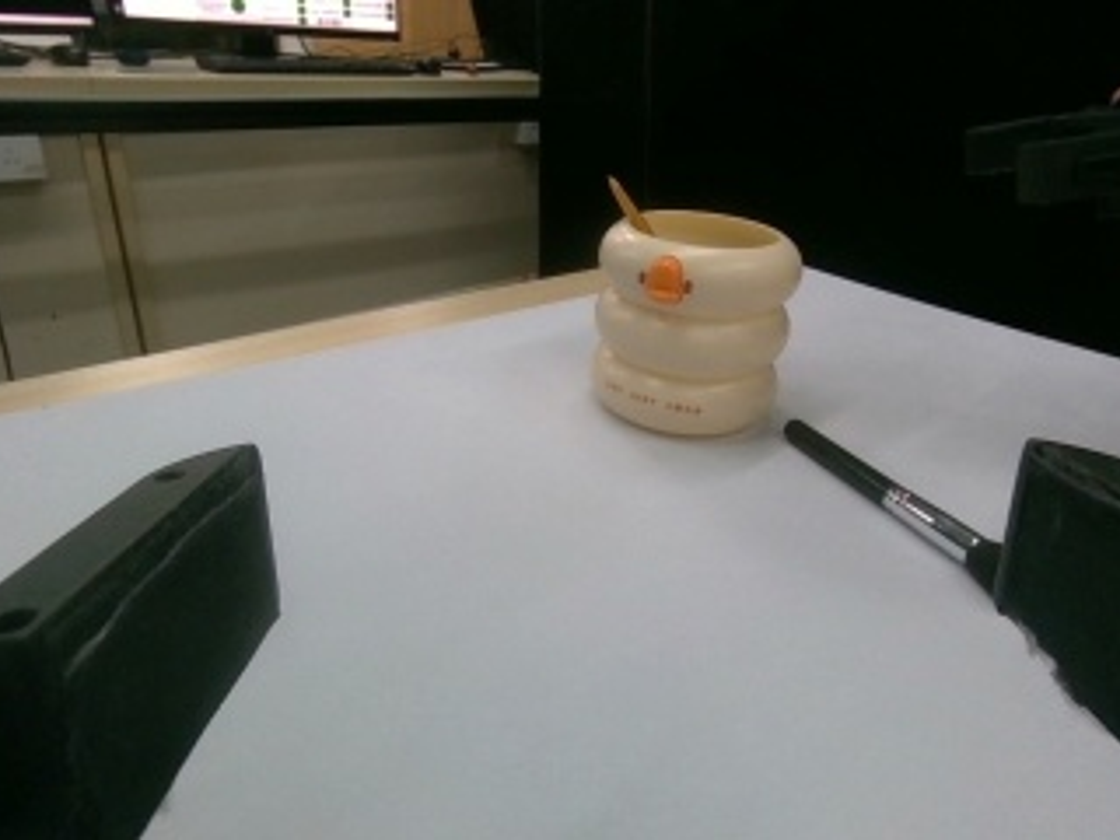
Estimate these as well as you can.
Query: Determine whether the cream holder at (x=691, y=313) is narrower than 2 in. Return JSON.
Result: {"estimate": false}
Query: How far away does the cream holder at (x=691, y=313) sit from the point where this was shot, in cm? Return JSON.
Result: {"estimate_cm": 35.9}
